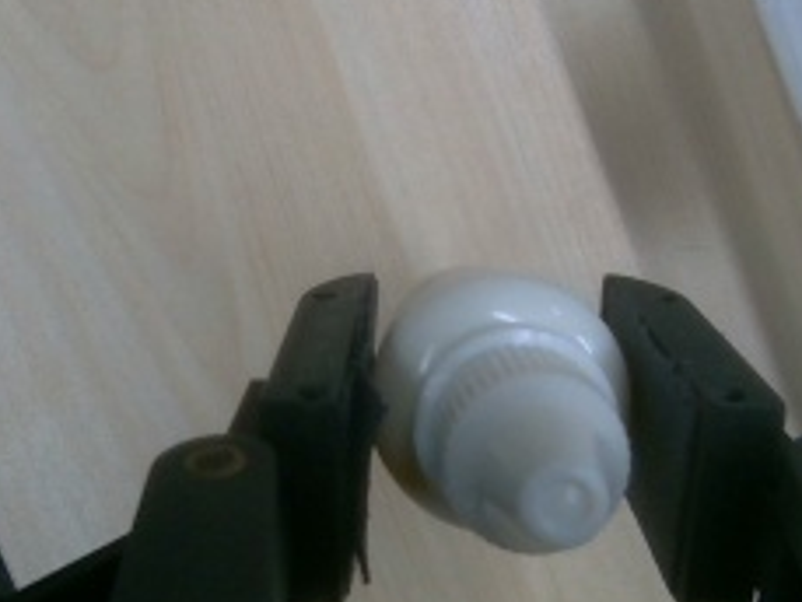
What's the grasp width for the small white bottle?
a. 14 mm
b. 26 mm
b.
How far away from the viewer does the small white bottle sit?
a. 232 mm
b. 161 mm
c. 112 mm
d. 78 mm
d.
